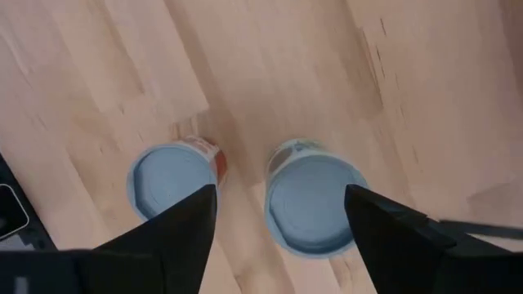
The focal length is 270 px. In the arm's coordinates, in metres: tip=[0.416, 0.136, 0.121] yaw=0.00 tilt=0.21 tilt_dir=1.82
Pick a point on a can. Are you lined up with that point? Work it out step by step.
Can: at (182, 166)
Going straight down, the gripper lands at: (282, 167)
Gap right in the image: about -0.069 m
Gap up in the image: about -0.005 m
Image right, in the arm's axes = (cos(yaw), sin(yaw)) = (cos(0.00), sin(0.00)) = (1.000, 0.000)
Image up, in the arm's axes = (-sin(yaw), cos(yaw)) = (0.000, 1.000)
Move = gap right * image right + gap up * image up = -0.069 * (1.000, 0.000) + (-0.005) * (0.000, 1.000) = (-0.069, -0.005) m
Goal = tip + move = (0.416, 0.136) + (-0.069, -0.005) = (0.347, 0.131) m
Distance to move = sqrt((-0.069)^2 + (-0.005)^2) = 0.069 m
Lined up (within 0.02 m)? 0.069 >= 0.02, so no
